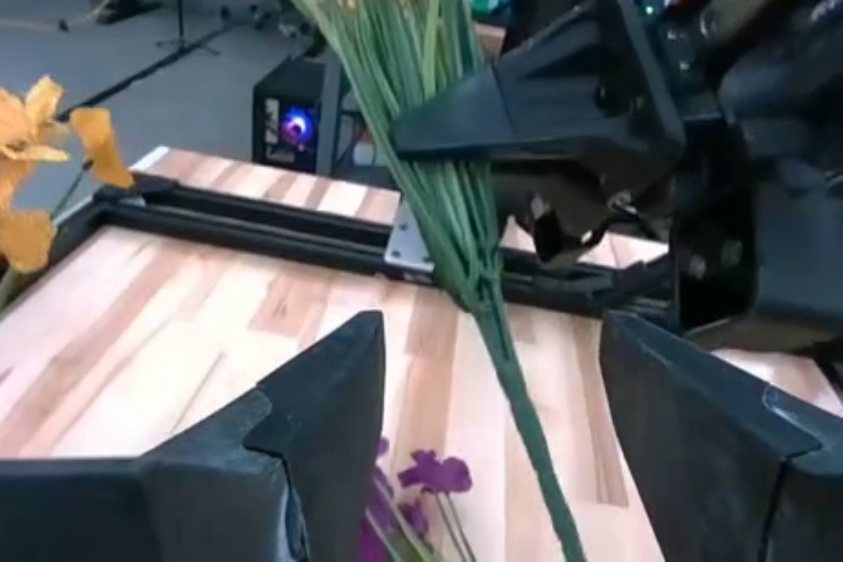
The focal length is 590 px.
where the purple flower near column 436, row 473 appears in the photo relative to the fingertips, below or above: below
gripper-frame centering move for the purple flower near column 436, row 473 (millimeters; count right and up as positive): [-13, -234]
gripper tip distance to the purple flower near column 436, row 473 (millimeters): 327
